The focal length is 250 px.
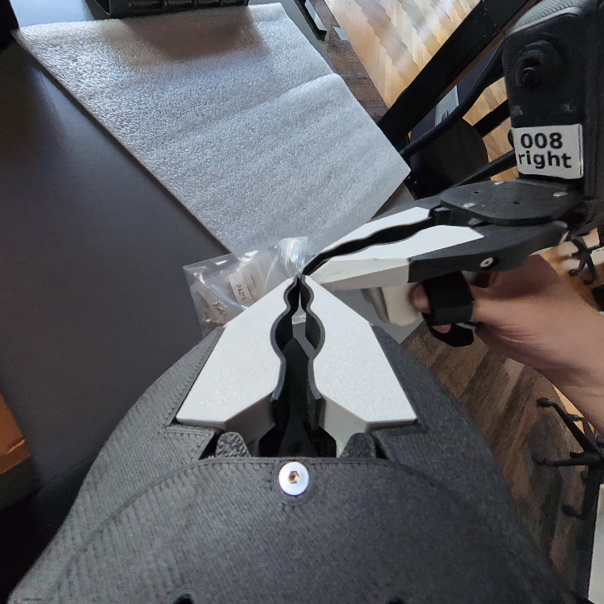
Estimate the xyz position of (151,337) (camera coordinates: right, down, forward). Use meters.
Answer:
(-0.099, 0.024, 0.168)

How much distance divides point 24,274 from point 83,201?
59 mm

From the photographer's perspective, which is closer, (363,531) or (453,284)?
(363,531)

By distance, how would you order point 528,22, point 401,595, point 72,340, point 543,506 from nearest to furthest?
point 401,595 → point 528,22 → point 72,340 → point 543,506

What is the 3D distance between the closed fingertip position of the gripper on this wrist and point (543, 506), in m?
2.247

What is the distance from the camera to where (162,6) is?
0.777 feet

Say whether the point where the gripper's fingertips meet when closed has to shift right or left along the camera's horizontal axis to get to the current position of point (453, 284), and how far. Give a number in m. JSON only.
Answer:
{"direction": "right", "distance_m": 0.089}

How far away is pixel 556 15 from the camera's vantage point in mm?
106

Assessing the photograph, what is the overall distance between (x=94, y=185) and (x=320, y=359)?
0.670ft

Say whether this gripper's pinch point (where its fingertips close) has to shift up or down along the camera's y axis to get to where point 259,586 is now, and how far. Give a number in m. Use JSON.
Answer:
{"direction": "down", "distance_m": 0.057}

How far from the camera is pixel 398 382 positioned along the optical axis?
0.074m

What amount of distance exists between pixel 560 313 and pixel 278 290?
0.167 meters

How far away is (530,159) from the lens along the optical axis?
154 millimetres

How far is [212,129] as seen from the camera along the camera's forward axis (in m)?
0.232

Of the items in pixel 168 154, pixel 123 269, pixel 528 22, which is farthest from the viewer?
pixel 168 154

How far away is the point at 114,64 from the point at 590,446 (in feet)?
8.288

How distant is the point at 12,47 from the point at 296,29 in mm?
312

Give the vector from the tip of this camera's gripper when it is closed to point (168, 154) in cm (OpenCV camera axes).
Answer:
(-10.8, -10.5, 5.3)

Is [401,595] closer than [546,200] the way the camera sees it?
Yes

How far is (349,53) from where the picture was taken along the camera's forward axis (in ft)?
5.880

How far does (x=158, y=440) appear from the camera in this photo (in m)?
0.060

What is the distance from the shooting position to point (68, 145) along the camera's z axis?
0.176 meters

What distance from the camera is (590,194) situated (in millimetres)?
140

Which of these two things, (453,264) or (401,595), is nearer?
(401,595)

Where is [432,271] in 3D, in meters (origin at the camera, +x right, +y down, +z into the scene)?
(0.069, -0.016, 0.134)

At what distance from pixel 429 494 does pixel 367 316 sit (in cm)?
21.8

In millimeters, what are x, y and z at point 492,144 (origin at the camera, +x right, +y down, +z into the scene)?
(1996, -1653, 2655)
